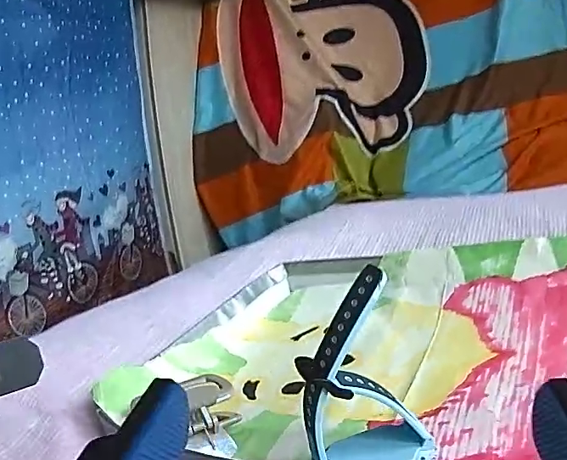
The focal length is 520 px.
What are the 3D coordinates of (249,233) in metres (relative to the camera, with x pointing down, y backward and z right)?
(0.011, -1.572, -0.104)

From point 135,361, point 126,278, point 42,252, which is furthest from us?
point 126,278

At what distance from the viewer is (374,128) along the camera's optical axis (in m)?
1.500

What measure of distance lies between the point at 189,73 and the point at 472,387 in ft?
4.953

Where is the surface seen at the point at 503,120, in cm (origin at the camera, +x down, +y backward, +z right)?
(-30.7, -131.8, 59.5)

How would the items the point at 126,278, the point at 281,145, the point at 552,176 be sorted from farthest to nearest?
the point at 281,145 → the point at 126,278 → the point at 552,176

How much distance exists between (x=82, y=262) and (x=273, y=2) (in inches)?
39.60

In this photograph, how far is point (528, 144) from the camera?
1.248 meters

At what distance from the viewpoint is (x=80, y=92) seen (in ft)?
3.844

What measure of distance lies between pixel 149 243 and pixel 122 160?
247 mm

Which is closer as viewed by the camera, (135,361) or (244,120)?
(135,361)

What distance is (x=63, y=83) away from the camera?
1.123m

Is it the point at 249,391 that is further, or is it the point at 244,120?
the point at 244,120

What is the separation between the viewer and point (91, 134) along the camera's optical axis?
1201 millimetres

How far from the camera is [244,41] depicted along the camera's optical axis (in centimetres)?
159.1

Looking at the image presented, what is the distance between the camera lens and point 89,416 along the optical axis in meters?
0.310

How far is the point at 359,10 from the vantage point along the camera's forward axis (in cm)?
158.2

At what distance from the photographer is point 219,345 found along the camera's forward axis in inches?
15.52

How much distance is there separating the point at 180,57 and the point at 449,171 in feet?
2.925

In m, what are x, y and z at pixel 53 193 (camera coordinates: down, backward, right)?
(-0.083, -1.092, -0.520)

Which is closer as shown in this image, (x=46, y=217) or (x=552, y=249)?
(x=552, y=249)

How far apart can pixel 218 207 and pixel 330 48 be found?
0.607 meters

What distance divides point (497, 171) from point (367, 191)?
1.190ft
